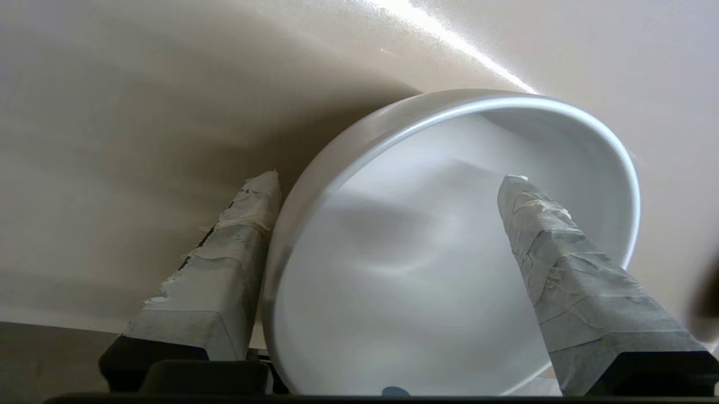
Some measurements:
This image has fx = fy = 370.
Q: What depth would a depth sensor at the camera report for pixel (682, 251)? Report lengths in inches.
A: 9.3 inches
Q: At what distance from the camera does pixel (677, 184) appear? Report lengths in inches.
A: 7.9 inches
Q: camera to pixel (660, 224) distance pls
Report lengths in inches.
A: 8.4 inches
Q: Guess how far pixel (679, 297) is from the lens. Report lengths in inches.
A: 10.8 inches
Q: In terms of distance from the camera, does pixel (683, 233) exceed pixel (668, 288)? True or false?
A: False
